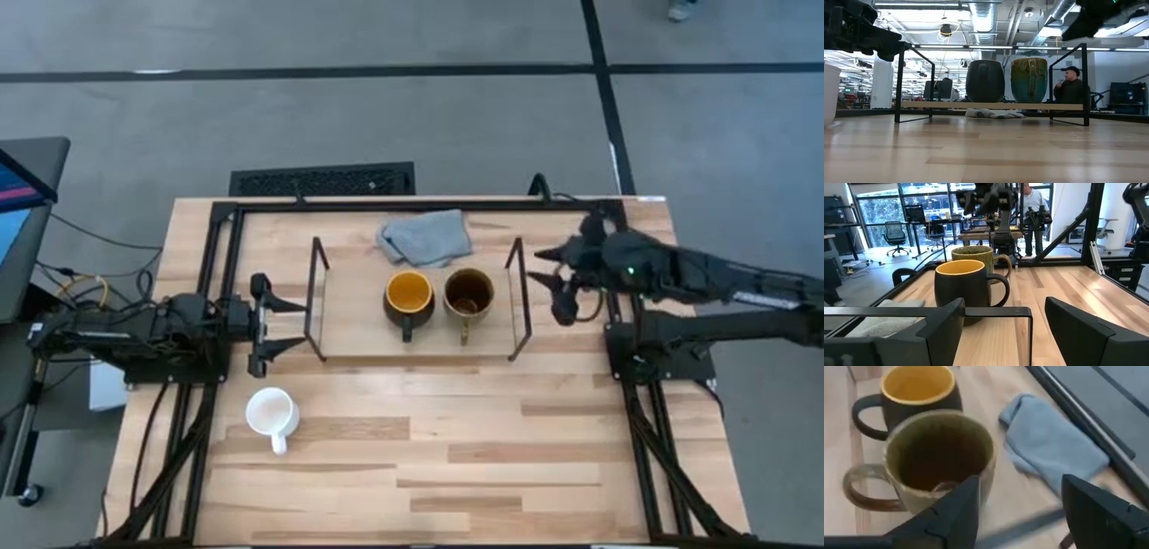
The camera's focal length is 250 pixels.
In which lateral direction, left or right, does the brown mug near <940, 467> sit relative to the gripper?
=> left
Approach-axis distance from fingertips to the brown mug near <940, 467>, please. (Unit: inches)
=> ~6.5 in
